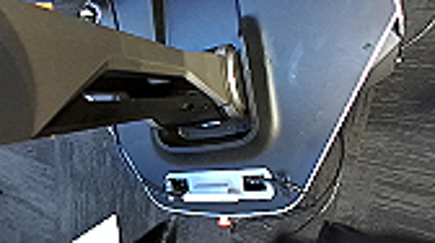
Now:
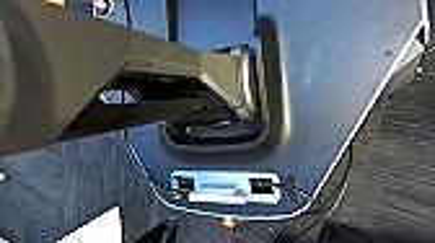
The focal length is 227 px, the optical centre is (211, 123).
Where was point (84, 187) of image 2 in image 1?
[79, 198]
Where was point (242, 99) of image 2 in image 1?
[229, 97]
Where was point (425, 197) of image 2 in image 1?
[418, 187]
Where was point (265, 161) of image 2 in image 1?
[256, 158]
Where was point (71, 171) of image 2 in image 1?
[66, 183]
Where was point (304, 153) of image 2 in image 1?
[293, 148]
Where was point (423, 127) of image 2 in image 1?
[409, 118]
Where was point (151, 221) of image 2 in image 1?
[148, 226]
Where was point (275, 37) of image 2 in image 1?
[259, 36]
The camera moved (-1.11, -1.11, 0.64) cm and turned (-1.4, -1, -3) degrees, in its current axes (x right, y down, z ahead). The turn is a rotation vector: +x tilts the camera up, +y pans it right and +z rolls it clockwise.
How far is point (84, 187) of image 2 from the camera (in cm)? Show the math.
In image 1: (79, 198)
Lens distortion: small
Without the rotation = (79, 198) rotated by (1.4, 1, 3) degrees = (82, 184)
Parallax in y = 184 - 187 = -3 px, too small to triangulate
Depth ≈ 115.6 cm
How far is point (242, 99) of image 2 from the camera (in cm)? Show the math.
In image 1: (229, 97)
Lens distortion: small
Without the rotation = (229, 97) rotated by (1.4, 1, 3) degrees = (235, 92)
Parallax in x = 235 - 242 = -7 px, too small to triangulate
Depth ≈ 34.8 cm
